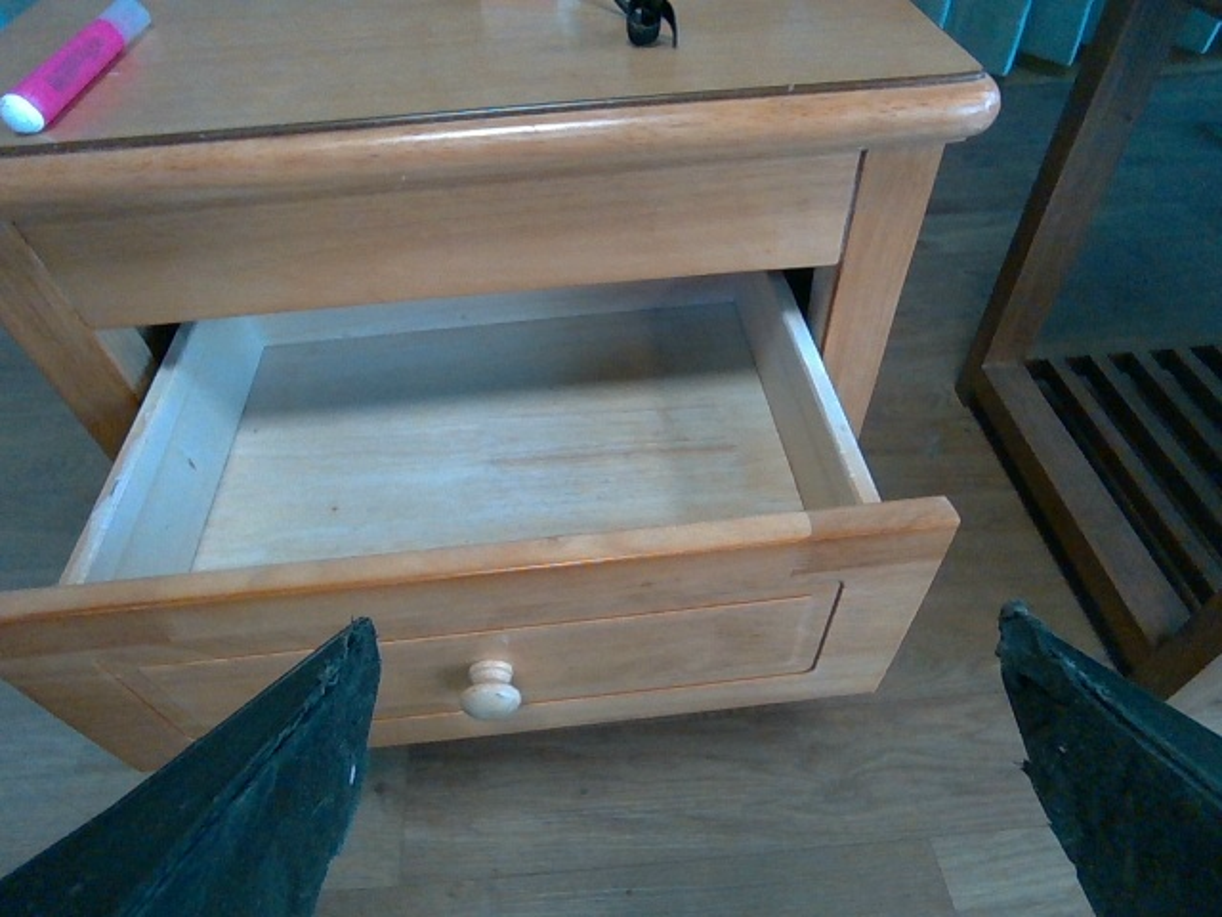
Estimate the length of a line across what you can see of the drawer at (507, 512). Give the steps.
Actual span ~ 35.0 cm
Endpoints: (73, 554), (870, 478)
Span in the image = sqrt((870 - 73)**2 + (554 - 478)**2) = 801 px
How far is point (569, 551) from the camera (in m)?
0.280
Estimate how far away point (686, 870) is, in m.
0.573
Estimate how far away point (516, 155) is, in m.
0.315
